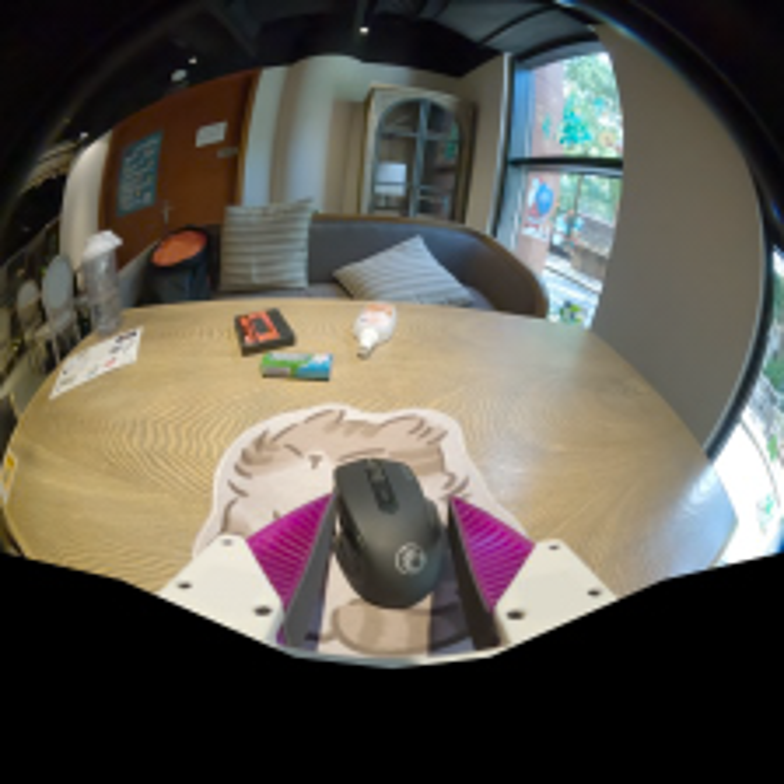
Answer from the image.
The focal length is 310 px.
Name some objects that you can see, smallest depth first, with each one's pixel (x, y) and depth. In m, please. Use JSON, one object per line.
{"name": "cartoon animal mouse pad", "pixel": [285, 463], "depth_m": 0.244}
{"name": "green blue small box", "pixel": [274, 365], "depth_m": 0.340}
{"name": "black red box", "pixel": [257, 330], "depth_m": 0.411}
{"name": "white plastic bottle", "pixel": [372, 327], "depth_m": 0.429}
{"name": "striped pillow", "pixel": [260, 246], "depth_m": 1.143}
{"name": "striped pillow", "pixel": [404, 271], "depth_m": 1.189}
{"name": "brown leather sofa", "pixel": [498, 281], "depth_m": 1.252}
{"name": "glass door cabinet", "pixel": [414, 141], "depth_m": 1.718}

